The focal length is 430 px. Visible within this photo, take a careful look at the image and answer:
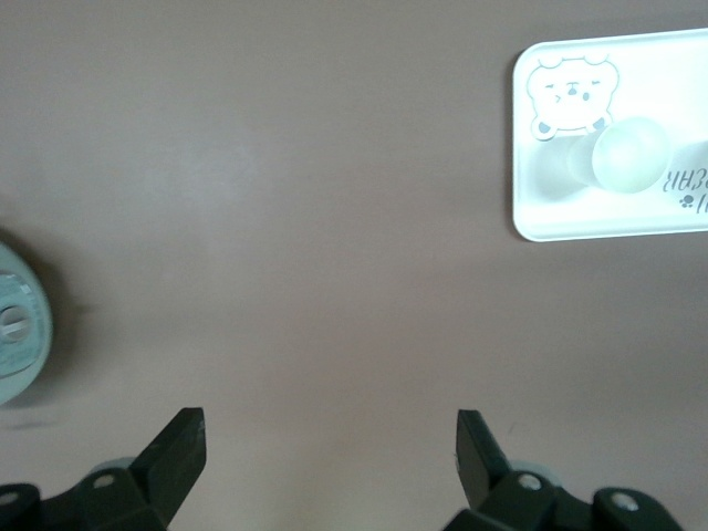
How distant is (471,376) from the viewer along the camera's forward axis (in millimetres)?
561

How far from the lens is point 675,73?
0.48 metres

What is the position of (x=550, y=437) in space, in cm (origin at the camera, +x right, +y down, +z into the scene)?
(26.1, 22.6, 57.6)

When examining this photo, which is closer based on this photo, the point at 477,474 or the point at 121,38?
the point at 477,474

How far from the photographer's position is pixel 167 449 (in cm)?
12.4

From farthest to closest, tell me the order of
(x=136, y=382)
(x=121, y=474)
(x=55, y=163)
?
(x=136, y=382)
(x=55, y=163)
(x=121, y=474)

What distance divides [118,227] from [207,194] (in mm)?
124

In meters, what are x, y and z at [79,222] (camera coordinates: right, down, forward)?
(-0.353, -0.060, 0.539)

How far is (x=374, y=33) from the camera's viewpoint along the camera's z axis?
0.48 metres

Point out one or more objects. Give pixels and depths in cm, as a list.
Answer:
- tray [576,217]: 51.3 cm

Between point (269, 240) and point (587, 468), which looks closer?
point (269, 240)

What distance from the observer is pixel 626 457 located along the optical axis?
1.896 ft

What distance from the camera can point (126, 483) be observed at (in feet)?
0.35

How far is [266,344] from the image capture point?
563 mm

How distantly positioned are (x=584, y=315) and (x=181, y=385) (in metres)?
0.54

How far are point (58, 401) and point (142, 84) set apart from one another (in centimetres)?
44.2

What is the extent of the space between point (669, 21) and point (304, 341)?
0.56 m

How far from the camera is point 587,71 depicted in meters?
0.48
